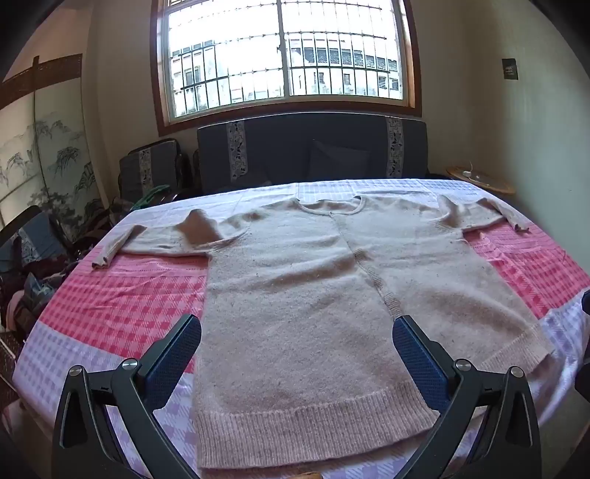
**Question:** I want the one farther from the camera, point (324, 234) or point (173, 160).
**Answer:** point (173, 160)

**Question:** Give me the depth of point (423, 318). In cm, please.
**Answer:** around 23.0 cm

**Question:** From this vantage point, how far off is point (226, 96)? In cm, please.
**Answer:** around 148.4 cm

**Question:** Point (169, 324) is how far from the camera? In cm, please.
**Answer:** around 25.8 cm

